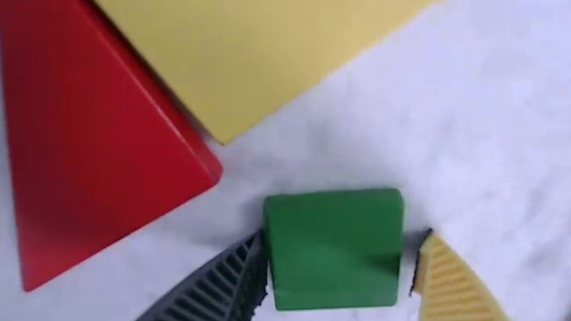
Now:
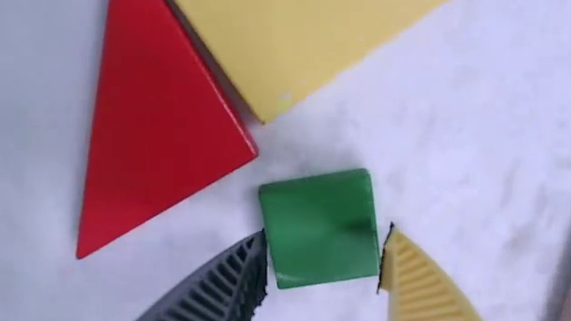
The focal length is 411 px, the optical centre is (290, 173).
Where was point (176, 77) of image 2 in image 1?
[103, 91]
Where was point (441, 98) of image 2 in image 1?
[463, 99]
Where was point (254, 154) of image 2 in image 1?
[214, 181]
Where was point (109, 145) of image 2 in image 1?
[35, 175]
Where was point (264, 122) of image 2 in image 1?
[223, 144]
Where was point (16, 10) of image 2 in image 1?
out of view
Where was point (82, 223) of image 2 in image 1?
[24, 258]
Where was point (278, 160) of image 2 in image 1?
[252, 177]
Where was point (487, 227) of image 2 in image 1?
[507, 244]
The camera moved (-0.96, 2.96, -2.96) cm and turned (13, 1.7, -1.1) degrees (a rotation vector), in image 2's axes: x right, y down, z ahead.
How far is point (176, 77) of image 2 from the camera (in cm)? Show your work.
Same point in image 1: (103, 91)
Lens distortion: small
Without the rotation = (103, 91) rotated by (-13, -1.7, 1.1) degrees = (93, 181)
Parallax in y = 181 - 77 = 104 px
Pixels from centre = 181 - 173 = 8 px
Depth = (focal length * move down - pixels from centre * move ahead) / parallax = (411 * 2.96 - 8 * (-2.96)) / 104 = (1216.56 - (-23.68)) / 104 = 1240.24 / 104 = 11.9 cm
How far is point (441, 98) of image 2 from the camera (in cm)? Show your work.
Same point in image 1: (463, 99)
Lens distortion: small
Without the rotation = (463, 99) rotated by (-13, -1.7, 1.1) degrees = (447, 196)
Parallax in y = 196 - 98 = 98 px
Pixels from centre = 196 - 173 = 23 px
Depth = (focal length * move down - pixels from centre * move ahead) / parallax = (411 * 2.96 - 23 * (-2.96)) / 98 = (1216.56 - (-68.08)) / 98 = 1284.64 / 98 = 13.1 cm
